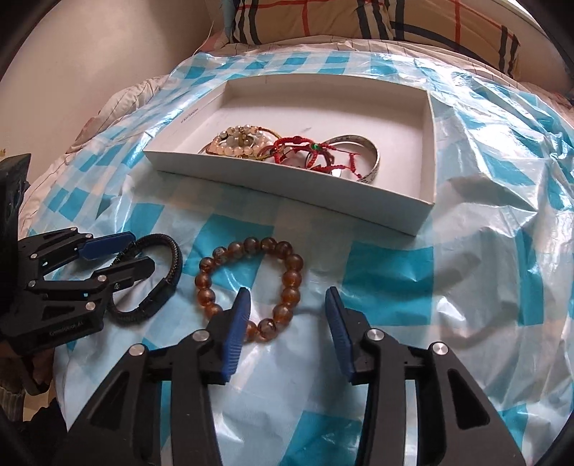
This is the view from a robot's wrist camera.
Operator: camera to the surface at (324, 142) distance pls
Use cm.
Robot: Maybe 18.6 cm.
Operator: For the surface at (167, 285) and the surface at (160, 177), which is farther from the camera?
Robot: The surface at (160, 177) lies farther out.
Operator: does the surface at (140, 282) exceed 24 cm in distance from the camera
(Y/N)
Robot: N
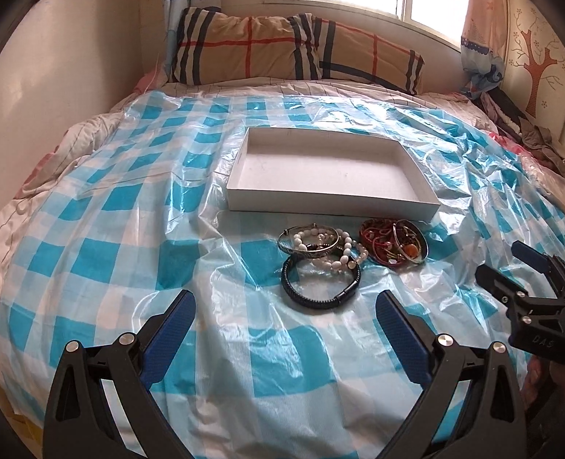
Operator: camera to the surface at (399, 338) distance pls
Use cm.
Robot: Maybe 7.9 cm.
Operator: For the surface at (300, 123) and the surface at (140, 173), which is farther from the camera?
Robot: The surface at (300, 123) lies farther out.
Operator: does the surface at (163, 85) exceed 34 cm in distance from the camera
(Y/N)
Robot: Y
